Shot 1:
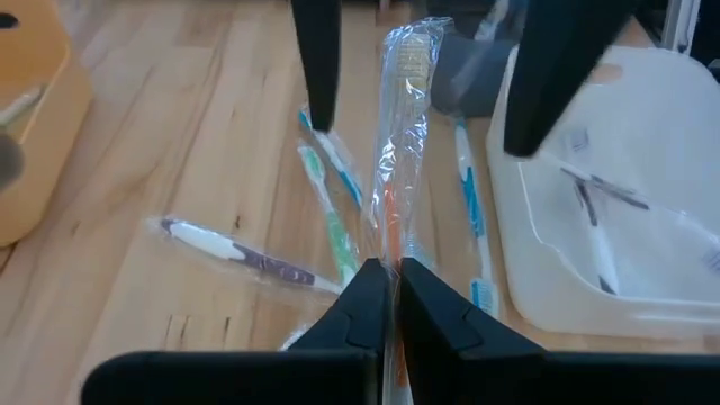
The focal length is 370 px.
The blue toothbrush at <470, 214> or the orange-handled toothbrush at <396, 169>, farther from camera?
The blue toothbrush
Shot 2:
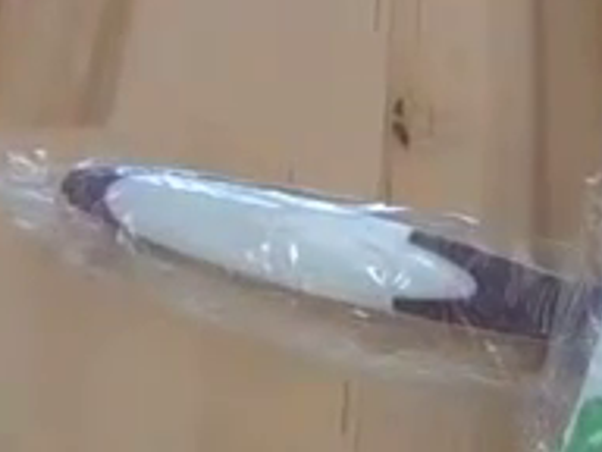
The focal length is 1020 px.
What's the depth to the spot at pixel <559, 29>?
0.187 m
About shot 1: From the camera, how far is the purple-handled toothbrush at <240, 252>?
0.252 m
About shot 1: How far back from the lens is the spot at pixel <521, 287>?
0.229 m
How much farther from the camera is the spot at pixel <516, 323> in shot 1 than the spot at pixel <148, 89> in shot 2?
0.035 m
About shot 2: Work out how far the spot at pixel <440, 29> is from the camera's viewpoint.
0.193 m
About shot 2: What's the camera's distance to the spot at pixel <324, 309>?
0.165 m
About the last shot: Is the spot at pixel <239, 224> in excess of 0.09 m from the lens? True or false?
True
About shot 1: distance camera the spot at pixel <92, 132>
0.317 m
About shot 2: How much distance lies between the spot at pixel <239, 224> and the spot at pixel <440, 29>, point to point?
0.055 m
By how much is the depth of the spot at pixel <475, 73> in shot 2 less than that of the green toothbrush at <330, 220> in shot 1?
0.085 m
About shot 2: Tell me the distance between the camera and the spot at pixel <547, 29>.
0.188 m
